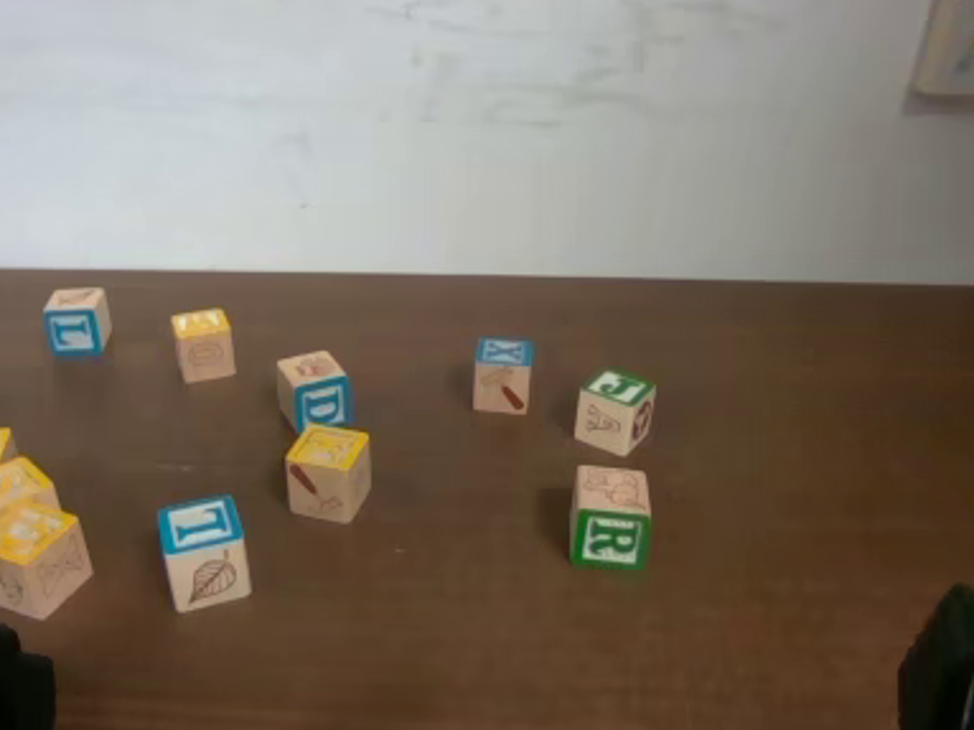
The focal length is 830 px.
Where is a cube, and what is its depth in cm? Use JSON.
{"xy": [199, 527], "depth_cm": 32.4}
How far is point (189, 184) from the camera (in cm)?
59.6
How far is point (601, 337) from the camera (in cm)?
54.6
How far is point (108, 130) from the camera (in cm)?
57.6
